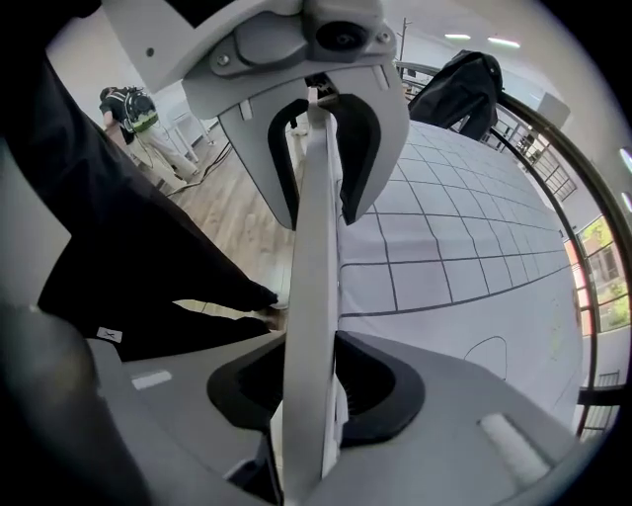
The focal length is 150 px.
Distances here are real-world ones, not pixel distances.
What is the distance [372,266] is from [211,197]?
5.624 feet

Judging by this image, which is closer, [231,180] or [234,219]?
[234,219]

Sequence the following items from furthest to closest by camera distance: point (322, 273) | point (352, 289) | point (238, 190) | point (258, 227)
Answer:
point (238, 190) → point (258, 227) → point (352, 289) → point (322, 273)

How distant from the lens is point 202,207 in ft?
4.034

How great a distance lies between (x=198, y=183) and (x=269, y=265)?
153.9 centimetres

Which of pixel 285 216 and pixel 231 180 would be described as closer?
pixel 285 216

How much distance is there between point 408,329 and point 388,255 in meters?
0.076

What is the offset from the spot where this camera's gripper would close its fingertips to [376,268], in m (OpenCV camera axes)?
(0.067, -0.042, 0.039)

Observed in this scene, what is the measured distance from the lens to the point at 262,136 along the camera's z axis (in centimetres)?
6.4

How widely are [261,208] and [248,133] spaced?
1.213m

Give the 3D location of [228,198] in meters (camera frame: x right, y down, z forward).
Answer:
(-0.842, -0.557, 1.235)

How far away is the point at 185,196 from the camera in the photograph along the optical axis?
1352 millimetres

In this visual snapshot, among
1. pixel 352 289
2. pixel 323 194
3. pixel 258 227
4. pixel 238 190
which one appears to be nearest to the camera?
pixel 323 194

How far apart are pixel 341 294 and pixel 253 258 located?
956 mm

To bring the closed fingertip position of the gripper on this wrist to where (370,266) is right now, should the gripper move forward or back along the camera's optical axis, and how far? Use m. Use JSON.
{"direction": "forward", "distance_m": 0.040}

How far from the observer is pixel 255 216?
111.3cm

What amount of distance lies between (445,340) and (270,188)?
0.202 m

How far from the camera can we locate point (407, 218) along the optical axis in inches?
6.54

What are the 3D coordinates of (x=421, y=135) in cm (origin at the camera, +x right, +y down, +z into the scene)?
(25.1, -29.4, 25.9)

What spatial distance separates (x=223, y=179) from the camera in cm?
137.6

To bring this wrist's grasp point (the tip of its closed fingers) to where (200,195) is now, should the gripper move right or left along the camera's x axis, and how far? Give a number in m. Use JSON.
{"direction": "left", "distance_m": 1.264}

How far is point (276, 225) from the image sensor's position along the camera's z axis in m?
1.064

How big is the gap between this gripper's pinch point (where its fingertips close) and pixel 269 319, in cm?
83.9

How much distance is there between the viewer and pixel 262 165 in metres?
0.077

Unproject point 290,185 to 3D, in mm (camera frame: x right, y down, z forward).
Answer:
(-18, -47, 92)

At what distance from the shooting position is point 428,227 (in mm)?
159

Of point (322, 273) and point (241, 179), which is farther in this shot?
point (241, 179)
